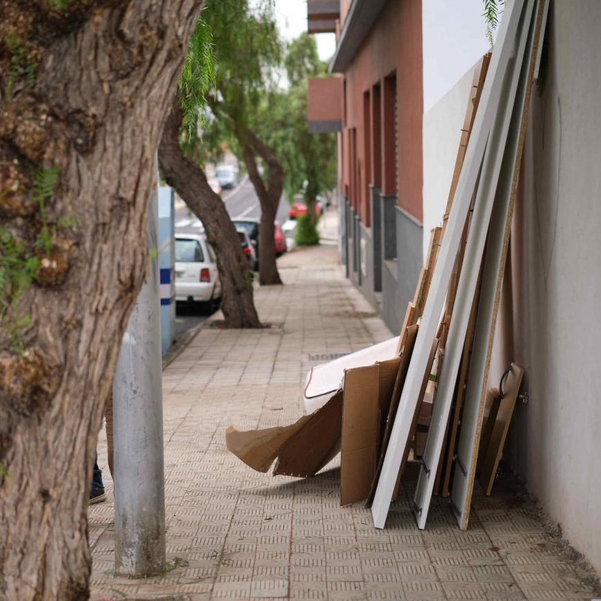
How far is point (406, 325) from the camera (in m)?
5.72
